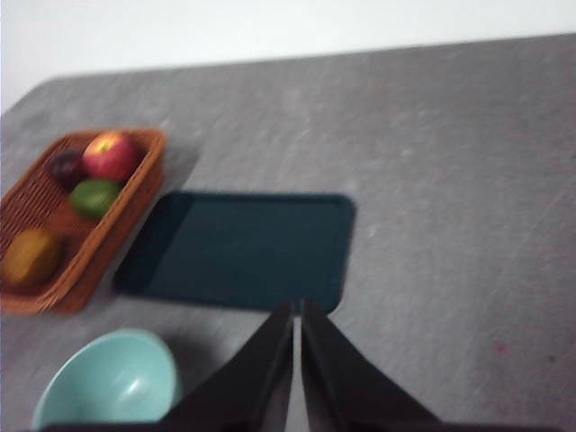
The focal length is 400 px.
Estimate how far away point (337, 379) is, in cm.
7.8
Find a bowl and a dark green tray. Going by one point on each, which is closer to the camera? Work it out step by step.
Bowl: at (121, 378), depth ≈ 38.0 cm
Dark green tray: at (253, 251), depth ≈ 46.2 cm
Depths: 38.0 < 46.2
Answer: bowl
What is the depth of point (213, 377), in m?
0.080
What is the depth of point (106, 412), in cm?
37.5
